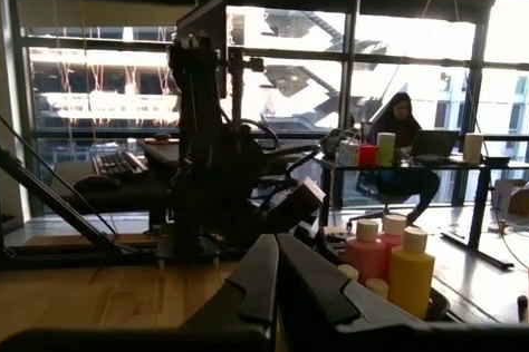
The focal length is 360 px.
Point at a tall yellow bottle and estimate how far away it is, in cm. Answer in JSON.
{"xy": [412, 263], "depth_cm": 42.1}
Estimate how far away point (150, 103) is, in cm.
346.3
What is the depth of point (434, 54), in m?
3.72
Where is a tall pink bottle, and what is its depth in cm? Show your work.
Location: (367, 257)
Opposite edges: (356, 224), (373, 276)
Size in pixels = sqrt((373 - 356)^2 + (276 - 224)^2) = 55 px
True size ≈ 6.8 cm
Depth = focal length * true size / size in pixels = 360 * 6.8 / 55 = 44.5 cm
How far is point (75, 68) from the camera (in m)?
3.33
